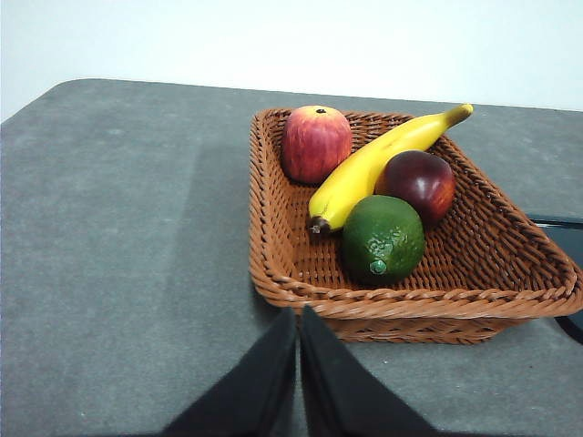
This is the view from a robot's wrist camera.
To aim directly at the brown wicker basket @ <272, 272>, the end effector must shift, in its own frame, down.
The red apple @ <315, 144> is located 26.9cm from the end effector's fingertips.
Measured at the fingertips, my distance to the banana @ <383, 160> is 27.3cm.
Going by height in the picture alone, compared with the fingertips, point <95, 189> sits higher.
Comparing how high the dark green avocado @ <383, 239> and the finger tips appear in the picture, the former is higher.
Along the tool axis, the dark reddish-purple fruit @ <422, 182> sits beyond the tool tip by 21.1cm.
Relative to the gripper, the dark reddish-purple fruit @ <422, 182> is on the right.
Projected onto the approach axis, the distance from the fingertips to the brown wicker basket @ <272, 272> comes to 8.9cm.
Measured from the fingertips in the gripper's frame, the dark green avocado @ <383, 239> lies 5.4cm right, 3.6cm down and 14.1cm forward.
